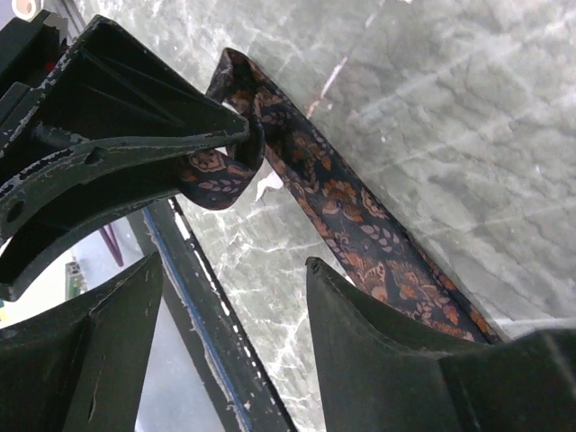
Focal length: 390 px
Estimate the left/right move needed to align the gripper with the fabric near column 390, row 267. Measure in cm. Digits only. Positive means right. 7.3
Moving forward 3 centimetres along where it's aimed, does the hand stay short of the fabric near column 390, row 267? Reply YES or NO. NO.
